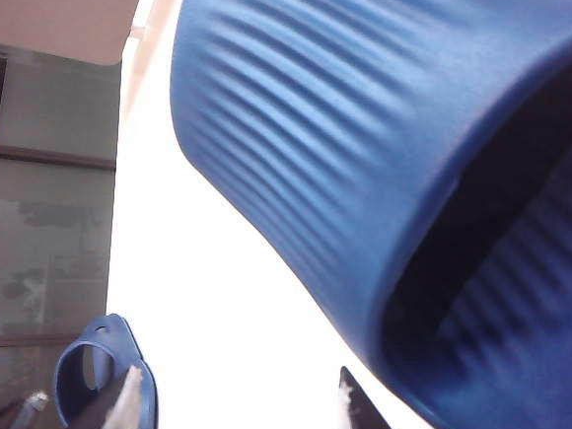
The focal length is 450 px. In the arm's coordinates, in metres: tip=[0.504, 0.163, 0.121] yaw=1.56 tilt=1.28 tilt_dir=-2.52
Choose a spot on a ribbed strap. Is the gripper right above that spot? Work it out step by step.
Ribbed strap: pixel (375, 160)
Where the gripper would land: (368, 372)
Gap right in the picture ≈ 0.033 m
Gap up in the picture ≈ 0.039 m
Picture right, in the arm's axes = (cos(yaw), sin(yaw)) = (cos(1.56), sin(1.56)) = (0.011, 1.000)
Picture up, in the arm's axes = (-sin(yaw), cos(yaw)) = (-1.000, 0.011)
Move = gap right * picture right + gap up * picture up = 0.033 * (0.011, 1.000) + 0.039 * (-1.000, 0.011) = (-0.039, 0.033) m
Goal = tip + move = (0.504, 0.163) + (-0.039, 0.033) = (0.465, 0.196) m
Length of the move = sqrt((-0.039)^2 + 0.033^2) = 0.051 m
Lined up (within 0.02 m)? 0.051 >= 0.02, so no
